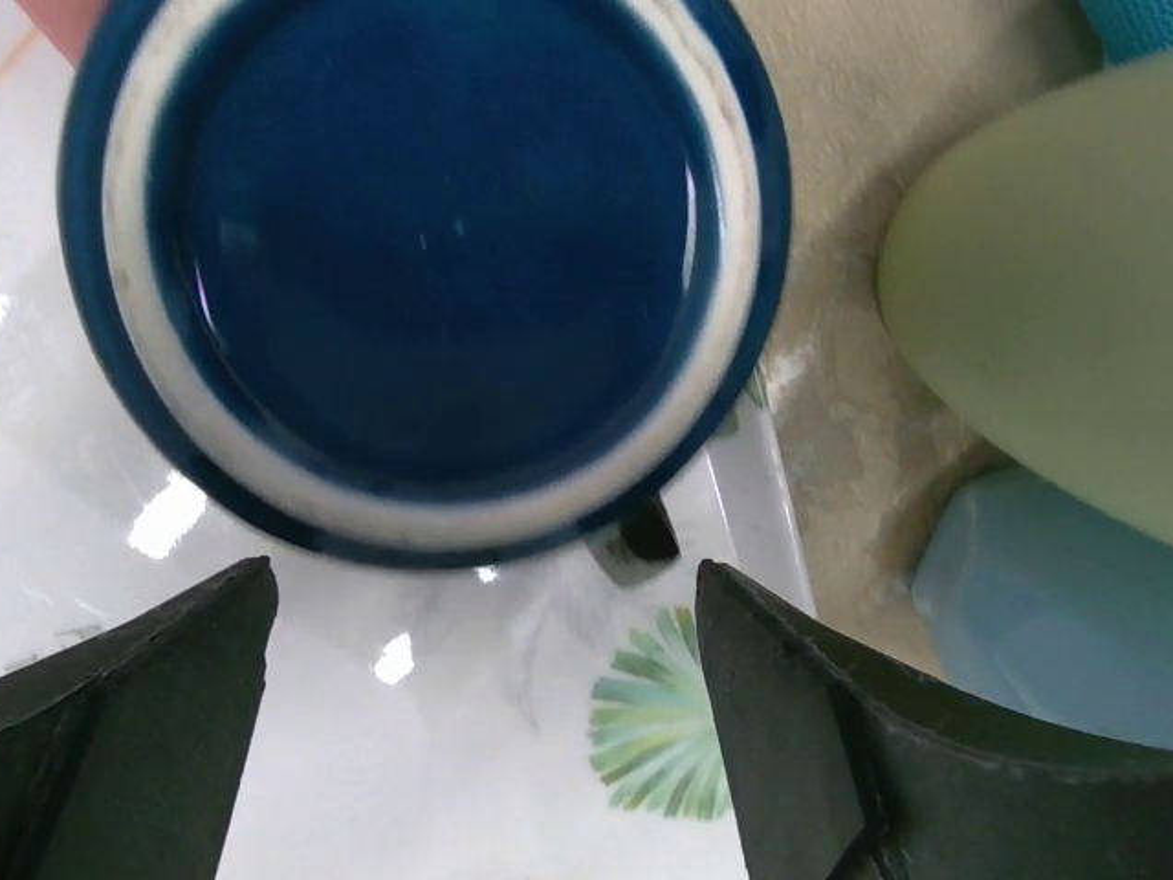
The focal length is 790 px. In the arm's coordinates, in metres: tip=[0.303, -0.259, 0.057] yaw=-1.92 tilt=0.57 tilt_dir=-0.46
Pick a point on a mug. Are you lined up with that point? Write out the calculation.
Mug: pixel (426, 209)
Spot straight below the gripper: (480, 503)
Offset right in the image ≈ -0.007 m
Offset up in the image ≈ 0.064 m
Image right, in the arm's axes = (cos(yaw), sin(yaw)) = (cos(-1.92), sin(-1.92)) = (-0.342, -0.940)
Image up, in the arm's axes = (-sin(yaw), cos(yaw)) = (0.940, -0.342)
Move = offset right · image right + offset up · image up = -0.007 · (-0.342, -0.940) + 0.064 · (0.940, -0.342) = (0.063, -0.015) m
Goal = tip + move = (0.303, -0.259) + (0.063, -0.015) = (0.366, -0.274) m
Distance to move = √(0.063² + (-0.015)²) = 0.065 m
Lined up (within 0.02 m)? 0.065 ≥ 0.02, so no
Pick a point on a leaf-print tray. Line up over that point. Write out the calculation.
Leaf-print tray: pixel (484, 743)
Spot straight below the gripper: (480, 503)
Offset right in the image ≈ 0.000 m
Offset up in the image ≈ -0.068 m
Image right, in the arm's axes = (cos(yaw), sin(yaw)) = (cos(-1.92), sin(-1.92)) = (-0.342, -0.940)
Image up, in the arm's axes = (-sin(yaw), cos(yaw)) = (0.940, -0.342)
Move = offset right · image right + offset up · image up = 0.000 · (-0.342, -0.940) + (-0.068) · (0.940, -0.342) = (-0.064, 0.023) m
Goal = tip + move = (0.303, -0.259) + (-0.064, 0.023) = (0.239, -0.236) m
Distance to move = √((-0.064)² + 0.023²) = 0.068 m
Lined up to begin with (within 0.02 m)? 0.068 ≥ 0.02, so no
